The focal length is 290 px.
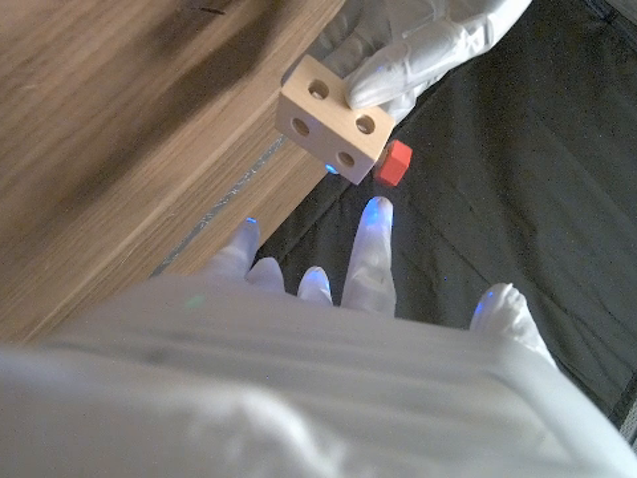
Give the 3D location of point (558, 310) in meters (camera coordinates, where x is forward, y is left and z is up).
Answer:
(0.626, -0.543, -0.149)

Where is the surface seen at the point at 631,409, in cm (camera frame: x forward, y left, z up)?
(59.1, -68.9, -34.7)

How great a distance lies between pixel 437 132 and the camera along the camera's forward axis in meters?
0.699

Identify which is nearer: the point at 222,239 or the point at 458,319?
the point at 222,239

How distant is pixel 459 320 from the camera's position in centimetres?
61.9

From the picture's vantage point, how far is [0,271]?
215 mm

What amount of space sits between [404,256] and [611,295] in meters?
0.493

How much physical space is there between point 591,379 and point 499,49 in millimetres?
757

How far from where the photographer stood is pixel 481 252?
647 mm

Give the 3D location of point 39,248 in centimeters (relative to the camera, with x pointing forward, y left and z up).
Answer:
(22.7, 20.0, -0.7)

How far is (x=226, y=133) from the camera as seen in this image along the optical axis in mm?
305

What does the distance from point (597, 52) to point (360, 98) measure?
3.241ft

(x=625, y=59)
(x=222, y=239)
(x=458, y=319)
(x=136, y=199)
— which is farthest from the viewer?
(x=625, y=59)

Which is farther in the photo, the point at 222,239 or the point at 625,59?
the point at 625,59

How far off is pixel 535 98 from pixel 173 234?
86.0cm

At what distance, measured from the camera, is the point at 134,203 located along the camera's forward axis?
27.1cm

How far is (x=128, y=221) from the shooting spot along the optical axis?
27.9 centimetres

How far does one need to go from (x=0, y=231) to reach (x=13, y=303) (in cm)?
7.4

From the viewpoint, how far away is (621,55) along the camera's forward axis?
736 mm

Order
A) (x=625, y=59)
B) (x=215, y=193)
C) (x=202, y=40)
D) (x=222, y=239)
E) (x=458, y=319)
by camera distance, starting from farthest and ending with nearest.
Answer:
(x=625, y=59) > (x=458, y=319) > (x=222, y=239) > (x=215, y=193) > (x=202, y=40)

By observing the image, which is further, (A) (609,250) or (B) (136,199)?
(A) (609,250)

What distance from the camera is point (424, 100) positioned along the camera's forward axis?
0.711m

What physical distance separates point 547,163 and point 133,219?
0.843m
